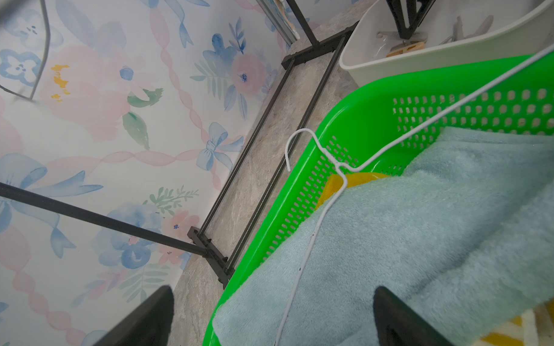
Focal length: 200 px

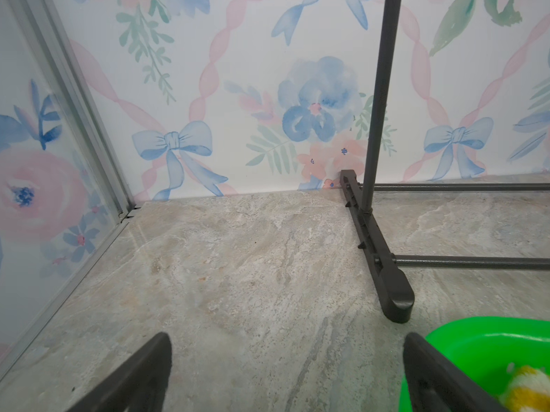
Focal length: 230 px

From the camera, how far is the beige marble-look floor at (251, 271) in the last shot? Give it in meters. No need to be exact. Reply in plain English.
That's 0.30 m.
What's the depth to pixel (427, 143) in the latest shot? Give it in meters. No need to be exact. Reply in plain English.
0.47 m or so.
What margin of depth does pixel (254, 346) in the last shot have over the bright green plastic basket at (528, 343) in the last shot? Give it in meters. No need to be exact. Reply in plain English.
Something like 0.11 m.
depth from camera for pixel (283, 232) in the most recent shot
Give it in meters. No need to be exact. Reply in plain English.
Roughly 0.36 m from the viewpoint.
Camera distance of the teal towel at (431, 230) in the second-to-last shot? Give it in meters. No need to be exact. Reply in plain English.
Roughly 0.14 m from the viewpoint.
